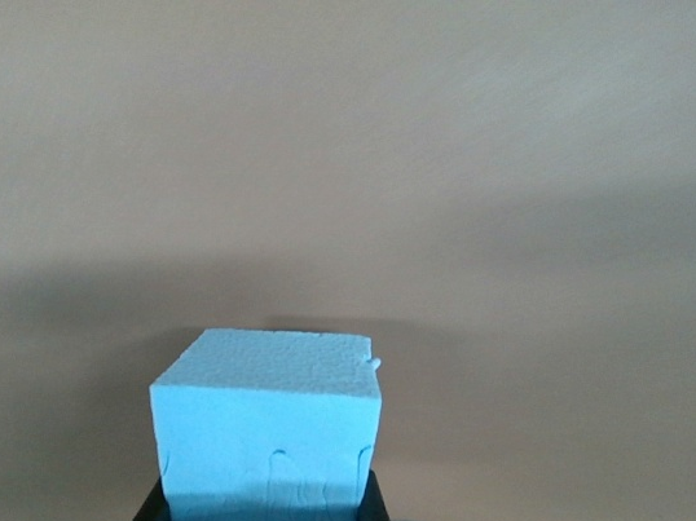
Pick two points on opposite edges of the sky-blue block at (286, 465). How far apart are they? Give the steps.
Real size ~ 5.3 cm
Edges: (160, 459), (368, 469)
Apparent size = sqrt((368 - 160)**2 + (469 - 459)**2) = 208 px
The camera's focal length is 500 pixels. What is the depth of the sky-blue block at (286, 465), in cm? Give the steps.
Depth = focal length * real size / apparent size = 500 * 5.3 / 208 = 12.7 cm
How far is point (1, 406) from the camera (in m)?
0.239
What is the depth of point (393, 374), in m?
0.226
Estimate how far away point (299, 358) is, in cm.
15.1
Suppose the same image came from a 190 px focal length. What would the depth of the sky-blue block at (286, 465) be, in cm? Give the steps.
Depth = focal length * real size / apparent size = 190 * 5.3 / 208 = 4.8 cm
